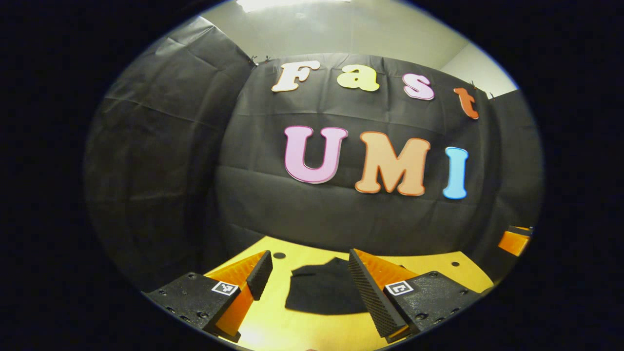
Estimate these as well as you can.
The range from the camera to point <265, 228> is 769 millimeters.
In this image, the depth of point <384, 129> is roughly 616 millimeters.
The segment joining the black cloth garment near <324, 290> and point <304, 107> has a length of 918 millimeters.
Between the black cloth garment near <324, 290> and point <304, 107>, the one lying at greater depth is point <304, 107>.
